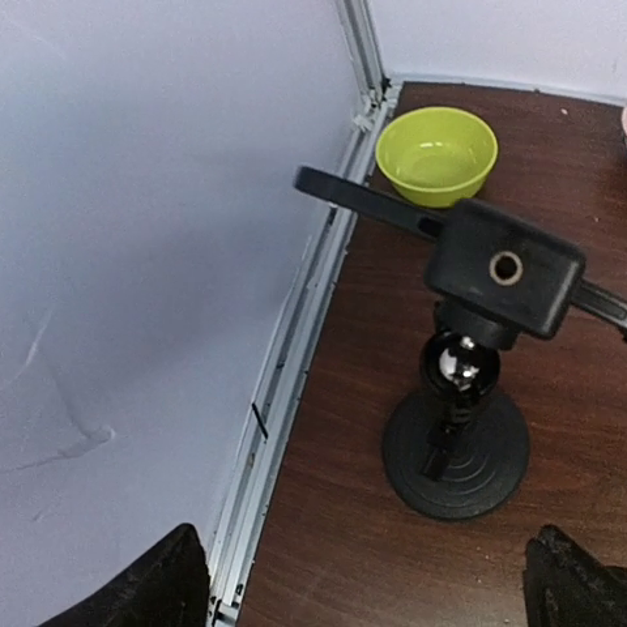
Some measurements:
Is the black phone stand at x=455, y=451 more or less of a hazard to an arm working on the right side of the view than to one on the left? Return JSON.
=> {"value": "more"}
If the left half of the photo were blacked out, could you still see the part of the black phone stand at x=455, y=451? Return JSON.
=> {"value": "yes"}
